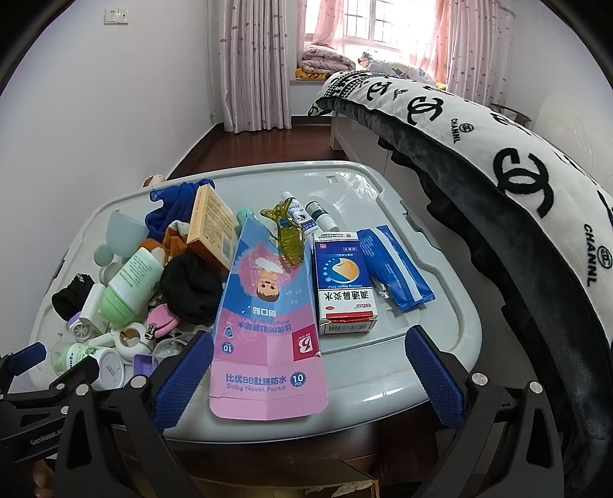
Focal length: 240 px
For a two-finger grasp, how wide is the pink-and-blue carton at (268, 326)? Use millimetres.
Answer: 80 millimetres.
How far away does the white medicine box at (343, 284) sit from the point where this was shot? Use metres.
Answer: 0.222 metres.
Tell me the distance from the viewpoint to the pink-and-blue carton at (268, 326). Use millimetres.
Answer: 199 millimetres.
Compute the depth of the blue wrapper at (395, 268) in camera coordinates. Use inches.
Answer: 9.9 inches.
